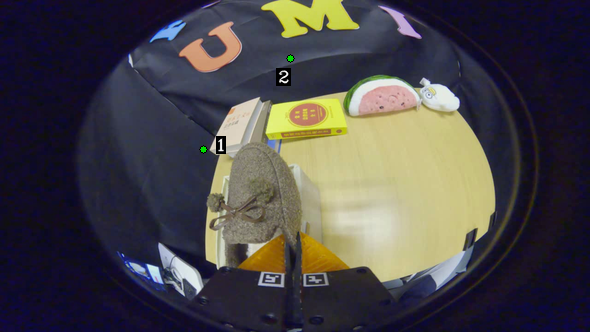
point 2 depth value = 50.4 cm
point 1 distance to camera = 87.6 cm
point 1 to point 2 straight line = 85.3 cm
